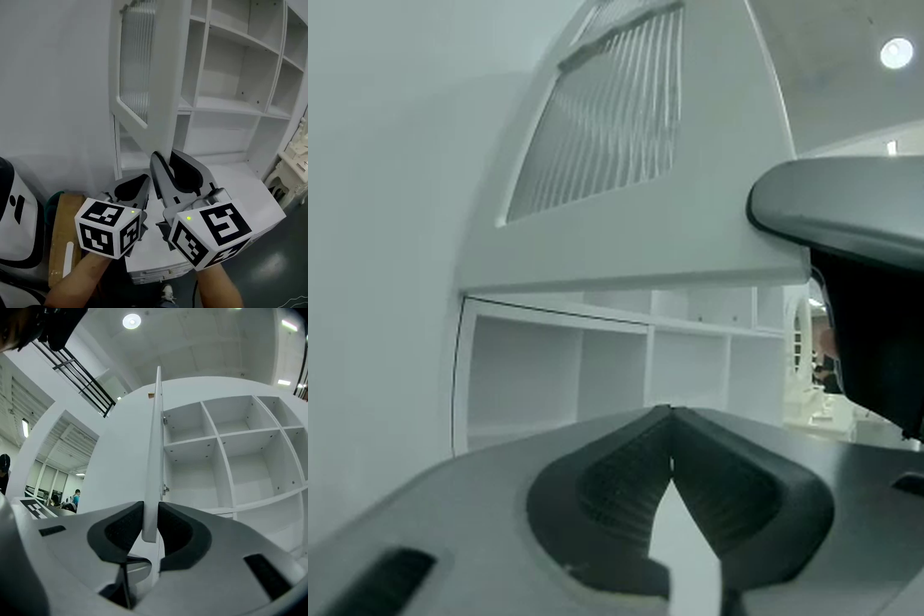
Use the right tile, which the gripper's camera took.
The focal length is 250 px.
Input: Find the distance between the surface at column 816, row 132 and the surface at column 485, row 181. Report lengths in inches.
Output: 218.5 inches
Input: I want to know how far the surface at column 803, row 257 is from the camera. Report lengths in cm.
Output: 7.1 centimetres
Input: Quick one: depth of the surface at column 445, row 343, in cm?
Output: 25.0 centimetres
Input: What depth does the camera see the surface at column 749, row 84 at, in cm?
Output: 10.3 centimetres
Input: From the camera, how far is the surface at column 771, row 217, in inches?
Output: 2.8 inches
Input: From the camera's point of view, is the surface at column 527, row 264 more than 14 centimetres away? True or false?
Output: true
